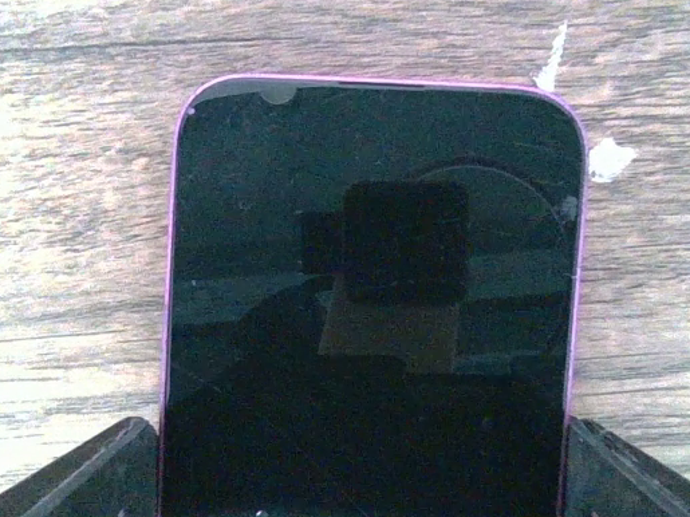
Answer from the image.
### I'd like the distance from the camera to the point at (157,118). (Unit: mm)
98 millimeters

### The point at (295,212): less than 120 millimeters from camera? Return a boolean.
true

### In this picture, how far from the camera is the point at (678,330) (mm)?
94 millimeters

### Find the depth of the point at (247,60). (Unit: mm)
96 millimeters

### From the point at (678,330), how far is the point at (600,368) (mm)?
16 millimeters

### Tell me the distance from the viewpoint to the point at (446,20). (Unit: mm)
94 millimeters

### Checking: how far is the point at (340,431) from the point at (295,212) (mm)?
39 millimeters

